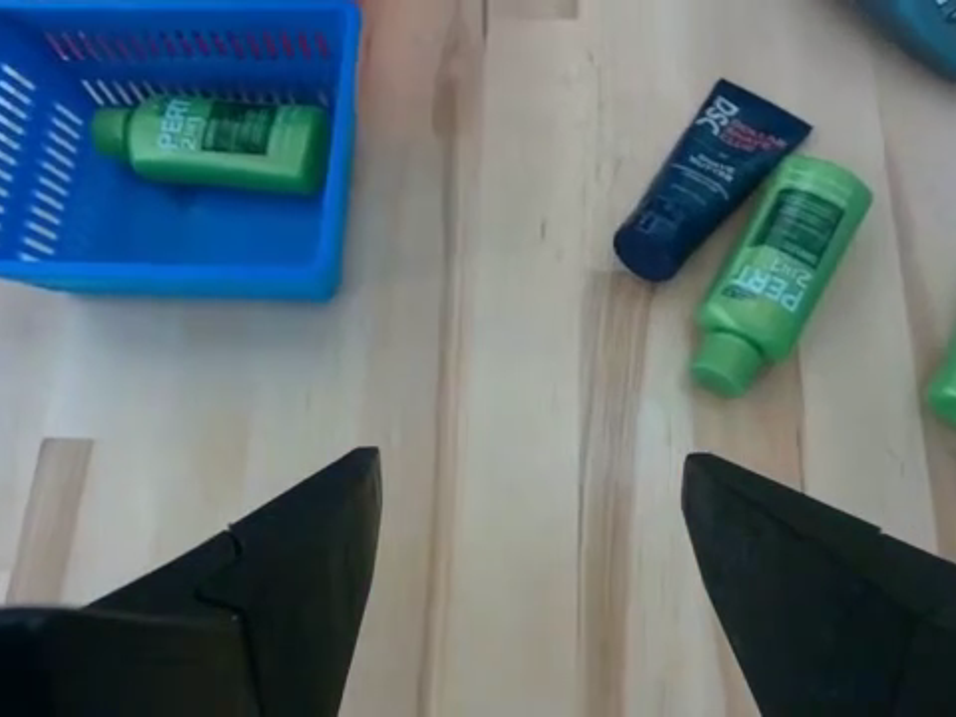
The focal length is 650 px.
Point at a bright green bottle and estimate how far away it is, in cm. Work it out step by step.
Pixel: (206, 142)
Edges: (206, 184), (213, 101)
Size in the image = sqrt((213 - 206)**2 + (184 - 101)**2) = 83 px
Physical size ~ 3.6 cm
Depth = focal length * physical size / size in the image = 650 * 3.6 / 83 = 28.2 cm
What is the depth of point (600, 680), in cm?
22.6
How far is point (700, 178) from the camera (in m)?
0.26
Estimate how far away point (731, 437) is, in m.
0.25
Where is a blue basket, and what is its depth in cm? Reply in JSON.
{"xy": [38, 212], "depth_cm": 27.4}
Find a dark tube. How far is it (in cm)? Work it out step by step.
Pixel: (741, 136)
Edges: (666, 161), (736, 208)
Size in the image = sqrt((736 - 666)**2 + (208 - 161)**2) = 84 px
Physical size ~ 3.4 cm
Depth = focal length * physical size / size in the image = 650 * 3.4 / 84 = 26.3 cm
